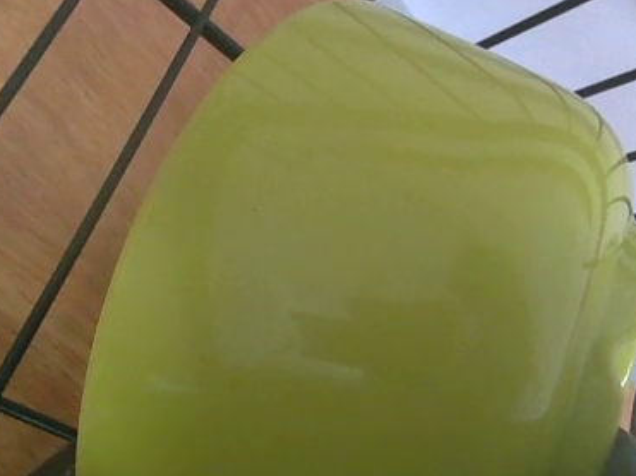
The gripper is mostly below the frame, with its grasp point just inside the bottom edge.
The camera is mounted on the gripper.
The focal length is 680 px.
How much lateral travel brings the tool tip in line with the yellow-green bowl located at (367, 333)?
right: 0.4 cm
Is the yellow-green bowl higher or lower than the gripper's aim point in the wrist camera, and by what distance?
up: 2.9 cm
